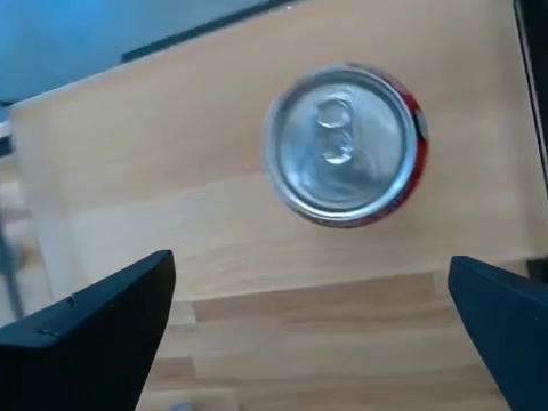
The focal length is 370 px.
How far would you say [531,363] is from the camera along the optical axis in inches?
2.96

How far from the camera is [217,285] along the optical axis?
0.951 ft

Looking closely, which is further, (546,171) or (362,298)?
(362,298)

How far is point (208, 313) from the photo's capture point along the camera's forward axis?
46.5 centimetres

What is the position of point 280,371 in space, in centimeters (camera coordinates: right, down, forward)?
(0.8, 19.9, 44.2)

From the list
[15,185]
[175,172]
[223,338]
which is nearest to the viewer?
[175,172]

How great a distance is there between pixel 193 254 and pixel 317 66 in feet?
0.548

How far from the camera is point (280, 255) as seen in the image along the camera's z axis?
10.64 inches

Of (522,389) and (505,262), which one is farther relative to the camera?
(505,262)

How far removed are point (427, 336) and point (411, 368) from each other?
41 millimetres

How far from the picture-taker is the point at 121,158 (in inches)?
11.92

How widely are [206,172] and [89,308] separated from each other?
0.216 metres

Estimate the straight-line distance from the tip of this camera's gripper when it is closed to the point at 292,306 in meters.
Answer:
0.335

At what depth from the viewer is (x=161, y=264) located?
0.318 ft

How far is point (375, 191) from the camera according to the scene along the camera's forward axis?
5.12 inches

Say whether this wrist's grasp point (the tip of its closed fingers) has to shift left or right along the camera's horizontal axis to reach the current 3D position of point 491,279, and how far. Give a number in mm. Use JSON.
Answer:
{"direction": "right", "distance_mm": 38}

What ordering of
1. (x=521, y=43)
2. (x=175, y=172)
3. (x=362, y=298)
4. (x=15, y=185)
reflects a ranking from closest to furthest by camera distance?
1. (x=521, y=43)
2. (x=175, y=172)
3. (x=362, y=298)
4. (x=15, y=185)

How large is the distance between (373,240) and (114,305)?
20.0 cm

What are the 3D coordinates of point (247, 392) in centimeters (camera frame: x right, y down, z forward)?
(-3.3, 23.2, 45.9)

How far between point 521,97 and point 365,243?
12.9cm

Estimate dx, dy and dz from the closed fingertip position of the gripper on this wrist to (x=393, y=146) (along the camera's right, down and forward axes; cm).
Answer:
(2.7, -3.9, 1.8)

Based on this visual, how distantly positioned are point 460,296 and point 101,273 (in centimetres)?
30.2

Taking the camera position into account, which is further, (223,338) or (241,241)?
(223,338)

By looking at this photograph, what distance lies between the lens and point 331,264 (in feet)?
0.850

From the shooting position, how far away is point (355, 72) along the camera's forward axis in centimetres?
12.8

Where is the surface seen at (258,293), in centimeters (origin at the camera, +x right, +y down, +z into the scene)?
(-1.1, 6.7, 28.0)

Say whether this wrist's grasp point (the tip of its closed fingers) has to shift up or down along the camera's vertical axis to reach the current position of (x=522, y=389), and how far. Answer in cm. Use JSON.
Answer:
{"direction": "down", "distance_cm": 2.2}
